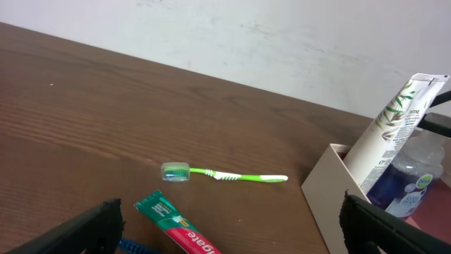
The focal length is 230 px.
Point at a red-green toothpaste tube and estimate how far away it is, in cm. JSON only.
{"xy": [153, 205], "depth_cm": 25.8}
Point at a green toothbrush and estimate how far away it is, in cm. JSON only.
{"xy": [176, 170], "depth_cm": 30.8}
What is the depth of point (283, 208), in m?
0.320
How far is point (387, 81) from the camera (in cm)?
61.3
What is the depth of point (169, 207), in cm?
26.1
